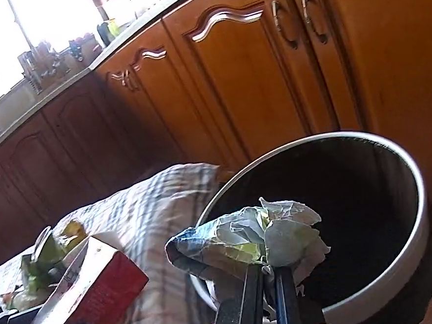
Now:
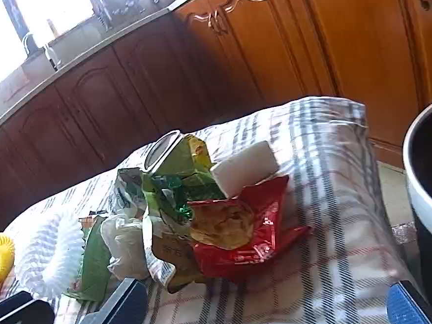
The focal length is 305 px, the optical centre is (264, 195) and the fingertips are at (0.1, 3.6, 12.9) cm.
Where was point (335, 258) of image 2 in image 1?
[135, 321]
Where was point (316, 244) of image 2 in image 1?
[129, 310]
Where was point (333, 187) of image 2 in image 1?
[143, 265]
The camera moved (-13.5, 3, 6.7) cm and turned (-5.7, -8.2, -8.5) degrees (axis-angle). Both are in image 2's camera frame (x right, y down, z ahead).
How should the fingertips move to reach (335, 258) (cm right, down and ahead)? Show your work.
Match in image 1: (135, 321)
Lens distortion: too large to triangulate
Depth by eye ≈ 18.6 cm
Right of the camera ≈ 4.5 cm
Down from the camera ≈ 4.0 cm
From the fingertips = (right, down, depth) - fingertips = (4.5, 4.0, 18.6) - (0.1, 3.6, 12.9) = (4.4, 0.4, 5.7) cm
Between the fingers? no
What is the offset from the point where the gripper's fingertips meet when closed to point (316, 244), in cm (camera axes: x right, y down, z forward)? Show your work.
Match in image 1: (129, 310)
Lens distortion: too large to triangulate
Depth by eye ≈ 20.4 cm
Right of the camera = (x - centre x) · depth / focal length = (316 - 264) · 20.4 / 305 = 3.5 cm
Down from the camera = (y - centre y) · depth / focal length = (244 - 195) · 20.4 / 305 = 3.3 cm
From the fingertips = (right, down, depth) - fingertips = (3.5, 3.3, 20.4) - (0.1, 3.6, 12.9) = (3.4, -0.3, 7.5) cm
Between the fingers? no
